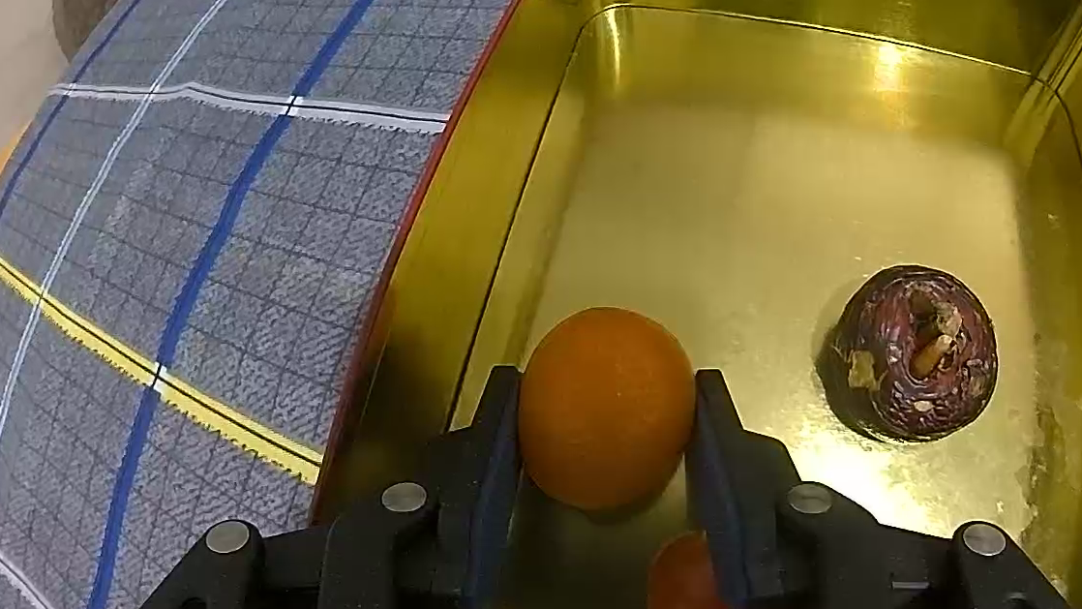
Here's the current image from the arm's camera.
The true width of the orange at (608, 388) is 3.2 cm.
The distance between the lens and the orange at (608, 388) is 10.2 cm.
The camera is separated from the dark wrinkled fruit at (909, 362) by 10.8 cm.
